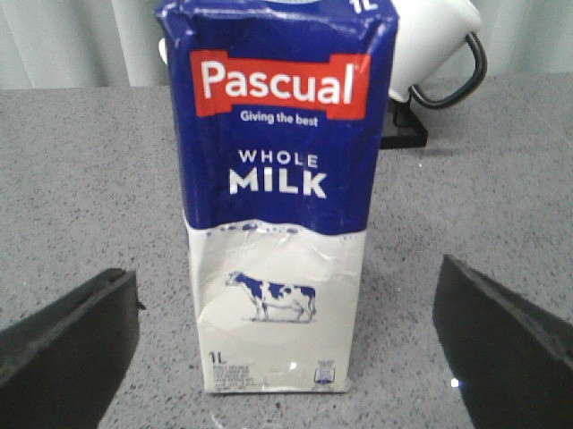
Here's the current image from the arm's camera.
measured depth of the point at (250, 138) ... 14.9 cm
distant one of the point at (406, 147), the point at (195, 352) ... The point at (406, 147)
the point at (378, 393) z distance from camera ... 23.3 cm
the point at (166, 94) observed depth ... 53.6 cm
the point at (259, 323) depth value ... 19.5 cm
